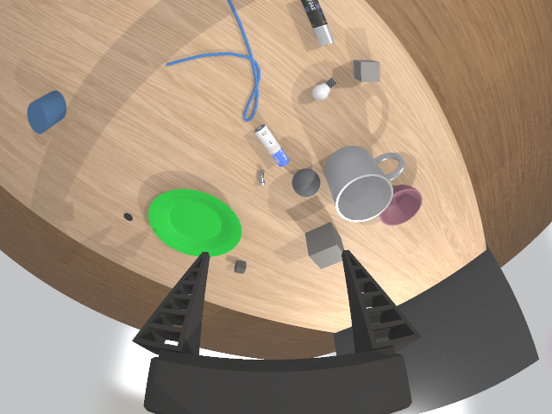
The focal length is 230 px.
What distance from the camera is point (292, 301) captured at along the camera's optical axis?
66.0 cm

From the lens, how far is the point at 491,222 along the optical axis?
1.582 meters

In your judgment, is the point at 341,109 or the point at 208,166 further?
the point at 208,166

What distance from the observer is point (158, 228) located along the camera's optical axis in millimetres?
403

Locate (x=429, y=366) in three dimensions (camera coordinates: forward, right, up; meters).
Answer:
(0.533, 0.549, -0.570)

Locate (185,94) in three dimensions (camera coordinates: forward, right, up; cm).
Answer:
(25.8, -12.0, 14.9)

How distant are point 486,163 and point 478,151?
0.632ft

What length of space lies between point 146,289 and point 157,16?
8.336 feet

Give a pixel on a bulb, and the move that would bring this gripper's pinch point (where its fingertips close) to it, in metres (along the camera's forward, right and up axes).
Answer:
(323, 90), offset (0.105, 0.058, 0.172)

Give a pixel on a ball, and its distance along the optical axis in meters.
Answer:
(305, 182), 0.316 meters

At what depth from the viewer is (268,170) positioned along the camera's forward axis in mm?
345

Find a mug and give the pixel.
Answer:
(365, 190)

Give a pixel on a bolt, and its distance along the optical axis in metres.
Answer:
(261,180), 0.349 metres

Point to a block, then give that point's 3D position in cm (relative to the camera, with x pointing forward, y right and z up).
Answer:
[366, 70], at (22.1, 10.8, 16.3)

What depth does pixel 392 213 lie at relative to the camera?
0.398 meters

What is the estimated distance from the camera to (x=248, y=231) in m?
0.437

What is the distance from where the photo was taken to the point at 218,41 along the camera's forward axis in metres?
0.216

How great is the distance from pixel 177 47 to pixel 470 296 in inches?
40.18

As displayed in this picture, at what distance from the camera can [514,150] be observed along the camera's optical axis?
102.4 cm

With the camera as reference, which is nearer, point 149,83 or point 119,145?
point 149,83

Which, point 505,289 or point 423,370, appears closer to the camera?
point 505,289

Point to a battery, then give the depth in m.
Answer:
[272,145], 0.297 m

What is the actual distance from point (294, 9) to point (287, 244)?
1.349ft
